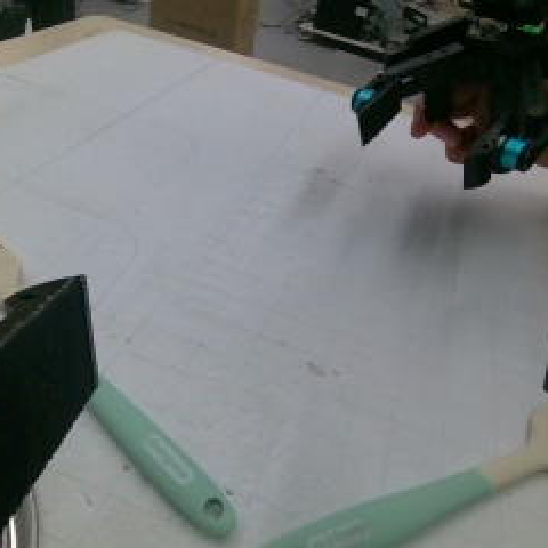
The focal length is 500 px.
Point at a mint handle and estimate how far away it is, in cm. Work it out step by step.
Position in the image: (165, 464)
Edge pixels: (145, 475), (174, 446)
Apparent span = √((174 − 145)² + (475 − 446)²) = 41 px
True span ≈ 1.4 cm
Distance from the camera = focal length × true span / apparent span = 500 × 1.4 / 41 = 17.1 cm
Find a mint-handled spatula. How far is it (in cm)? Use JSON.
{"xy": [380, 521], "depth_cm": 18.2}
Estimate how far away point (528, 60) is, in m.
0.285
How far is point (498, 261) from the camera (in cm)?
34.6
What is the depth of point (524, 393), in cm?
25.4
